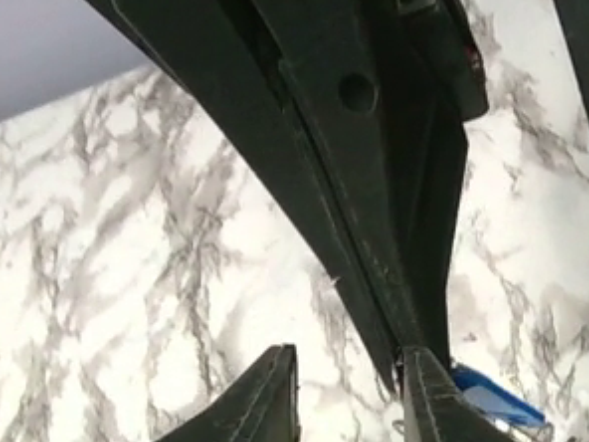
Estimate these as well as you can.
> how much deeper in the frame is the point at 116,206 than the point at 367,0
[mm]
570
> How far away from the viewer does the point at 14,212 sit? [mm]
809
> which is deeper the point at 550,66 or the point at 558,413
point at 550,66
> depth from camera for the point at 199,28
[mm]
172
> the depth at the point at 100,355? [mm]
637
